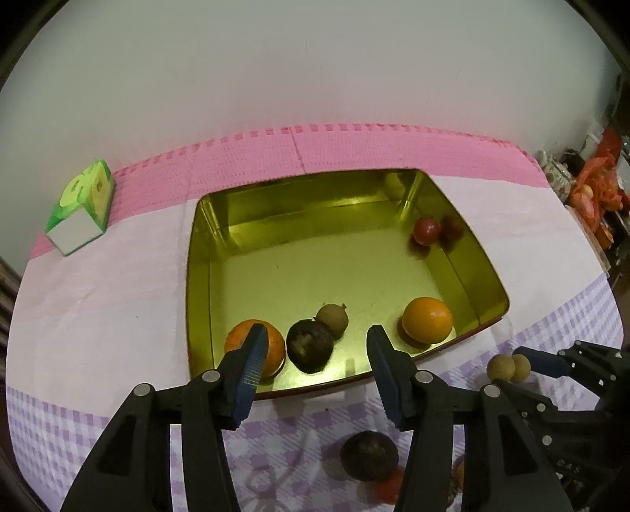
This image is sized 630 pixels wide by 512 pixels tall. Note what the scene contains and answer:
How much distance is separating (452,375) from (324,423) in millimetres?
110

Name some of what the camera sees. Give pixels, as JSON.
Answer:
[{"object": "cloth-covered worktop", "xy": [99, 299]}]

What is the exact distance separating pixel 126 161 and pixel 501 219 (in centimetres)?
62.8

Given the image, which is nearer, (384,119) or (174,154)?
(174,154)

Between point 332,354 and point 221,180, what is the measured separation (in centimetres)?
25.3

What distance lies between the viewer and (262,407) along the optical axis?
0.494 feet

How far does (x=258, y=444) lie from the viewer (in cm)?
13.5

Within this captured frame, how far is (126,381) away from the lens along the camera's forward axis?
146 millimetres

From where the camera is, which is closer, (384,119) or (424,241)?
(424,241)

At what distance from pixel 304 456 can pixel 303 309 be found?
117 mm

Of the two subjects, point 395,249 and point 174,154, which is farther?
point 174,154

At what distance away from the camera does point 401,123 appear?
38.7 cm

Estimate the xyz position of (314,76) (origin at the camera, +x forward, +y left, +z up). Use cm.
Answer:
(29.6, 0.3, 30.0)

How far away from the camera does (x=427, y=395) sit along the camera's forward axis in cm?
6.5

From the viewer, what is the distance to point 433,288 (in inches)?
8.18

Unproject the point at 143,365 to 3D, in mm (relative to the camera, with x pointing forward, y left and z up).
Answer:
(157, 150, -85)

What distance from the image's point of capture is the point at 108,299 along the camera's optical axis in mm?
188

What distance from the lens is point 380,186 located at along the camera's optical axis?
24.1 centimetres
